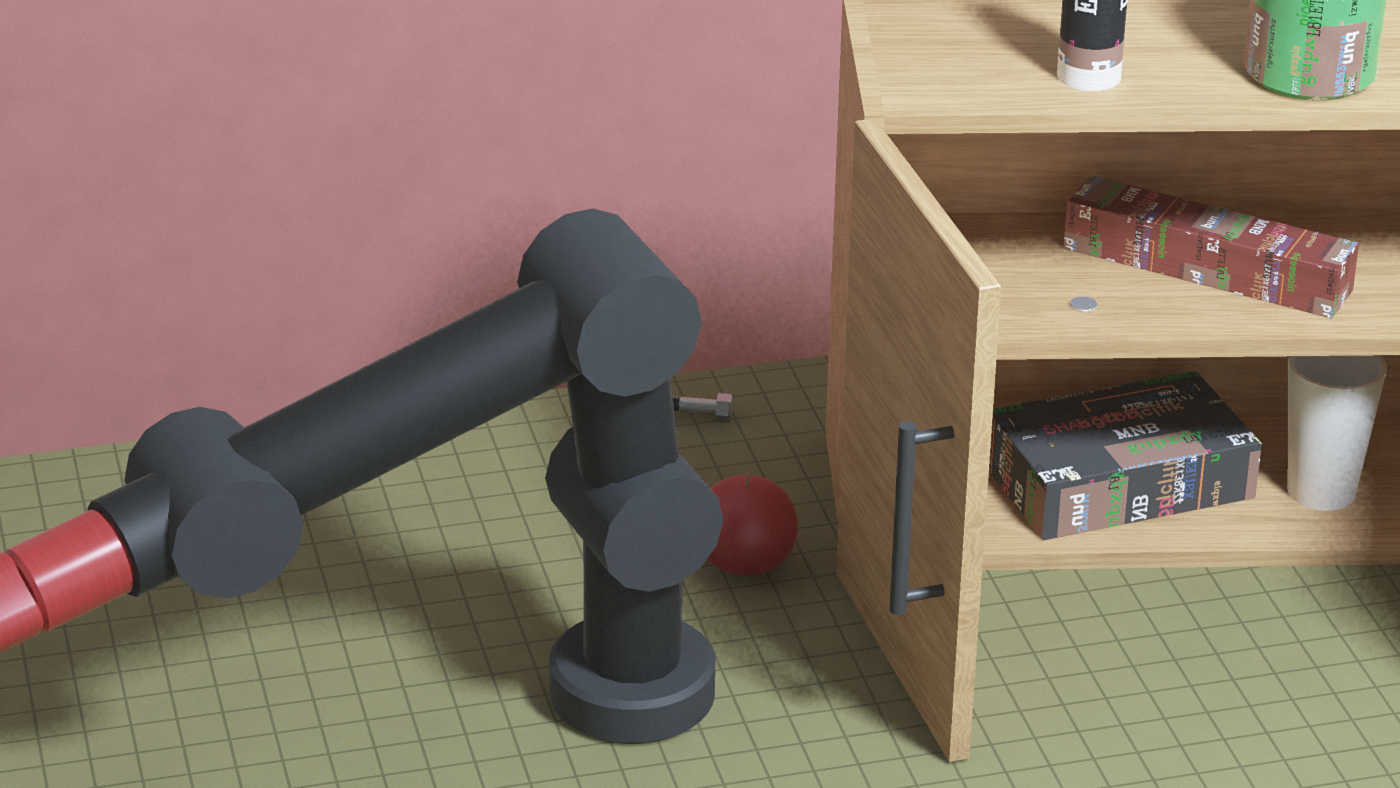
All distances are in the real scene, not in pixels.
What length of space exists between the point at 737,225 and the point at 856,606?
27.53 inches

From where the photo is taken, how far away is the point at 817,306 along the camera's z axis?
10.682 feet

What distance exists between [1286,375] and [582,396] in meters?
0.67

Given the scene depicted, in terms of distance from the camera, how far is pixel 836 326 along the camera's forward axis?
2646mm

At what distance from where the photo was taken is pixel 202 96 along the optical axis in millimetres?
2997

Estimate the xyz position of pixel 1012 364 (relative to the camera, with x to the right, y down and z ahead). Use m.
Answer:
(0.230, -0.022, 2.730)

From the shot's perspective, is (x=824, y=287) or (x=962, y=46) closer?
(x=962, y=46)

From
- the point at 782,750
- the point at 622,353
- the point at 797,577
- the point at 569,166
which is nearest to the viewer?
the point at 622,353

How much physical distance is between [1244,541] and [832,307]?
0.34 metres

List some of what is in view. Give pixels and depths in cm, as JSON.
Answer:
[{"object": "cup", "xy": [1330, 425], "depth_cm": 260.7}]

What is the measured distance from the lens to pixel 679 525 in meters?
2.36

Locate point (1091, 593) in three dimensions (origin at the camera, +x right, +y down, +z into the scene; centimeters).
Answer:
(27.3, 13.9, 258.4)

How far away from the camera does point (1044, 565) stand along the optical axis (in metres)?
2.61

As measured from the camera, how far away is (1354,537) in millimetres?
2625

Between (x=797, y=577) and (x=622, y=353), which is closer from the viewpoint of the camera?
(x=622, y=353)

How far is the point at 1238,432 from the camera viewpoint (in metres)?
2.65

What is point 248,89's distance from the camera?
118.28 inches

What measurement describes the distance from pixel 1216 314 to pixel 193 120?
91.0cm
